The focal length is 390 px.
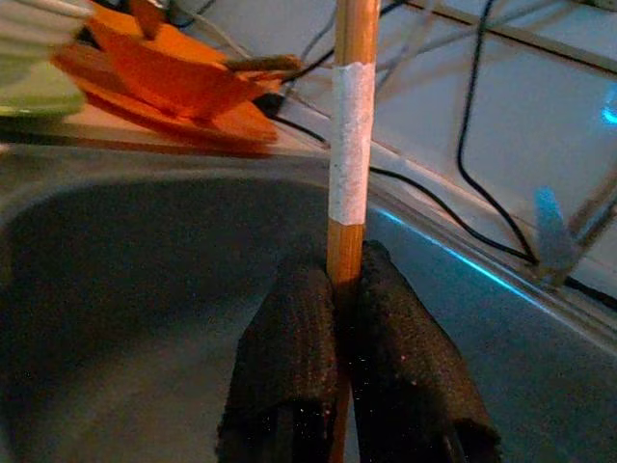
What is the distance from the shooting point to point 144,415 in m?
0.29

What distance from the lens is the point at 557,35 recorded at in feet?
1.20

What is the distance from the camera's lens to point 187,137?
32.5 cm

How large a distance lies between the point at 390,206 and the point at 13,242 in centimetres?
32.1

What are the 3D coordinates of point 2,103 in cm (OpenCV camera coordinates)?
(-15.3, -6.3, 19.4)

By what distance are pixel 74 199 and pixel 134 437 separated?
0.591 feet

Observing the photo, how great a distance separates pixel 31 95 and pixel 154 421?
0.24 meters

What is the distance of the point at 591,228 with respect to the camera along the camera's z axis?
341 mm

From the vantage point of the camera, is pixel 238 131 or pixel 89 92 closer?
pixel 89 92

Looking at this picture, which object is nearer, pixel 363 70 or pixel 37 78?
pixel 363 70

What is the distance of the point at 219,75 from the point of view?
31.1cm

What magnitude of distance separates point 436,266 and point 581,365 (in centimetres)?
14.0

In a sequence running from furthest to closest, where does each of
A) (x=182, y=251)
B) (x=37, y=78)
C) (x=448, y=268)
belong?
(x=448, y=268)
(x=182, y=251)
(x=37, y=78)

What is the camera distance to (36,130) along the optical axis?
218mm

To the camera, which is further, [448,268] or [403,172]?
[403,172]

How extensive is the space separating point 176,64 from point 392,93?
0.896 ft

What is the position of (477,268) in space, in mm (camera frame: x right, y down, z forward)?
(161, 38, 360)

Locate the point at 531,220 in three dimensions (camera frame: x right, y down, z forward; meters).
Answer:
(0.240, -0.008, 0.406)

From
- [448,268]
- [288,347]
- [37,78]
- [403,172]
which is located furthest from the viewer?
[403,172]

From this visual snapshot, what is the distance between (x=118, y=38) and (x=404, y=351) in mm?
332

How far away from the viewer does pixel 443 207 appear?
448 mm

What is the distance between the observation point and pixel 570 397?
321 mm

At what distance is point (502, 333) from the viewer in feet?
1.14
